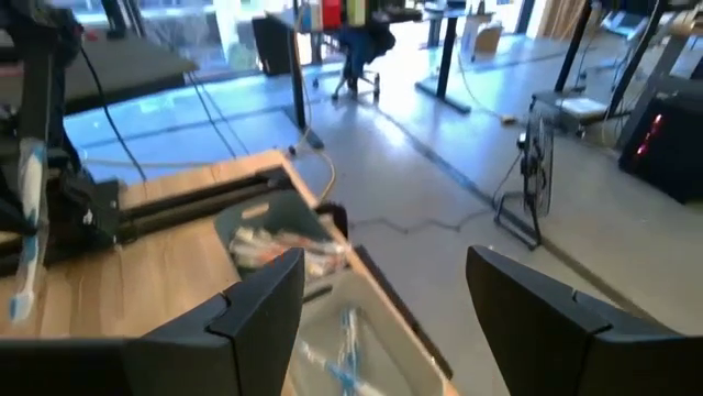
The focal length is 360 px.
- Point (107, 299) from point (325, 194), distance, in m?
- 1.618 m
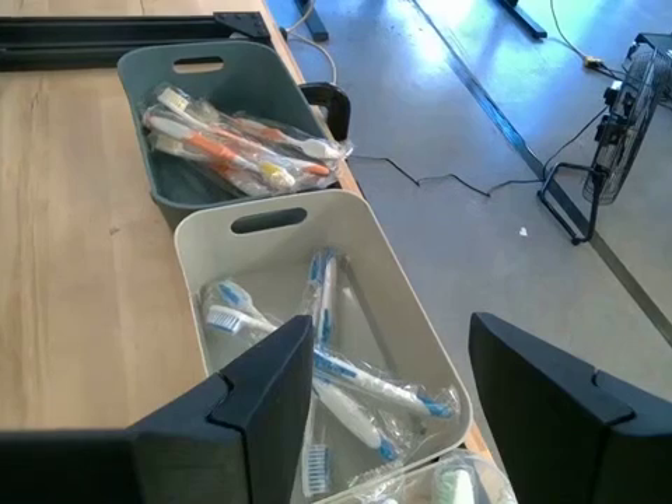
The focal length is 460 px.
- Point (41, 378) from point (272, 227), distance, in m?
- 0.185 m
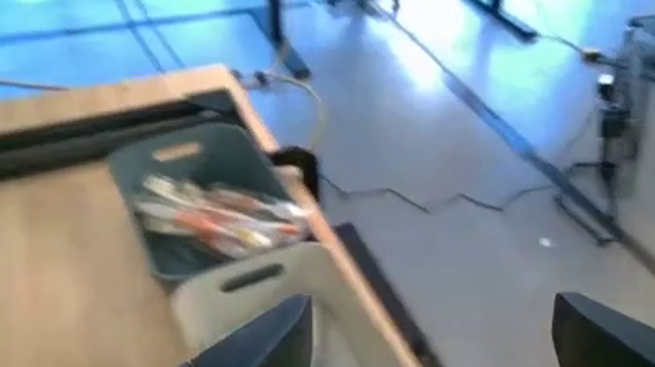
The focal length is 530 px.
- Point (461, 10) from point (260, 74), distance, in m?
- 1.403 m
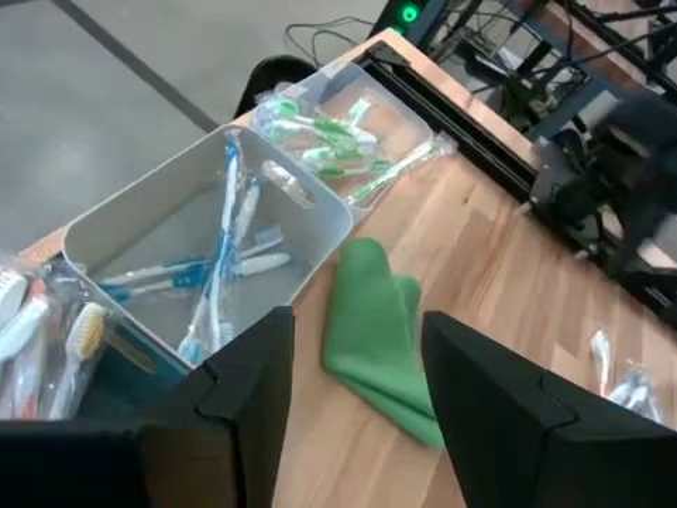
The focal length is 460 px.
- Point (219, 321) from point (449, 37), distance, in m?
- 2.737 m
